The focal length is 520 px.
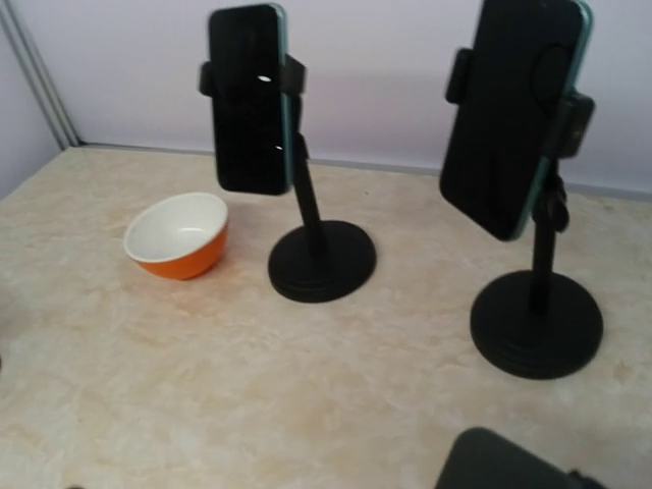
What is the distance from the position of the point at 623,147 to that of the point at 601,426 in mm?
333

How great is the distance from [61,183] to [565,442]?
0.807 metres

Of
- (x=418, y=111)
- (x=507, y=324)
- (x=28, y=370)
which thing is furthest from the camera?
(x=418, y=111)

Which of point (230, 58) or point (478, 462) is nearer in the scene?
point (478, 462)

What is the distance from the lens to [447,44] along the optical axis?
545 mm

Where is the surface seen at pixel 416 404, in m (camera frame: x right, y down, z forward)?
(0.074, 0.125, 0.392)

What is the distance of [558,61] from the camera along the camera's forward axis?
0.242 m

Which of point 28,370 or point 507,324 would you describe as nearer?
point 507,324

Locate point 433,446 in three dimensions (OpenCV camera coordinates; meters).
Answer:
(0.082, 0.148, 0.361)

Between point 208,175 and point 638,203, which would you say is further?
point 208,175

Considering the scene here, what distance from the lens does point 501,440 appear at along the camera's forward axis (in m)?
0.224

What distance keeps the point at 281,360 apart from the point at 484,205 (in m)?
0.230

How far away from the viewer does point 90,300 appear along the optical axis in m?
0.563

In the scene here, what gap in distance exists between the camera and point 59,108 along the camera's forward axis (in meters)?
0.915

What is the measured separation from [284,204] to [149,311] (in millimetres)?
209

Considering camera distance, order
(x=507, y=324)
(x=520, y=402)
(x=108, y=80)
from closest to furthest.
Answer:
(x=520, y=402)
(x=507, y=324)
(x=108, y=80)

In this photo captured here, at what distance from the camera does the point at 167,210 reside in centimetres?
58.6

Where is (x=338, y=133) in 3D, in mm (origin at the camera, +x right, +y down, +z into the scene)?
(24, -149, 690)

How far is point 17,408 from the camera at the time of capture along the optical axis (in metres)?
0.456

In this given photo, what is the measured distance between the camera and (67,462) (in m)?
0.400

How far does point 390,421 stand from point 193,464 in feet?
0.519

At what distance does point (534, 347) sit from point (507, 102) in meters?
0.206

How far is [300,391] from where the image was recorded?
16.58 inches
